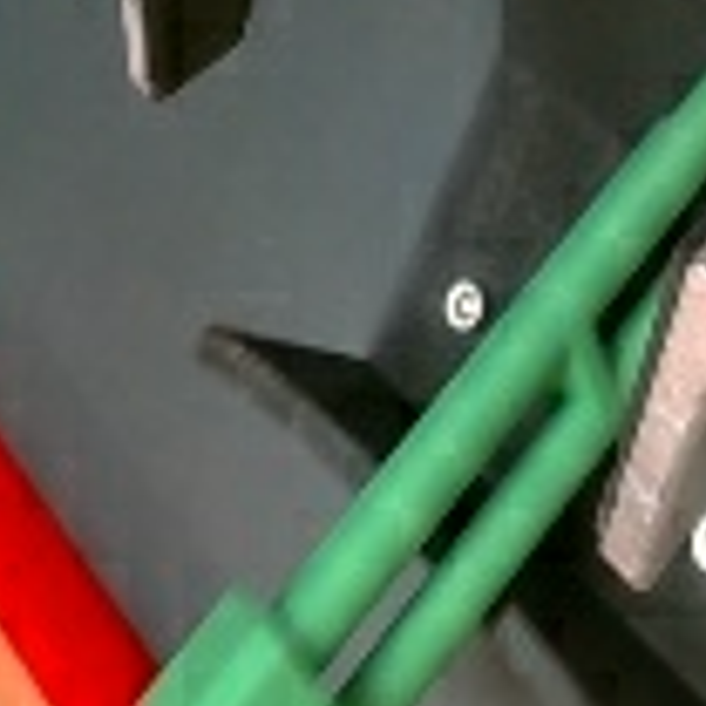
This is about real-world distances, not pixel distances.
need distance the spot at (3, 105) to the spot at (397, 437)
Answer: roughly 0.206 m
Give me the depth of the spot at (505, 288).
Answer: roughly 0.271 m
At which pixel can you see any dark fixture, and how far away, in meters?
Answer: (566, 105), 0.266 m
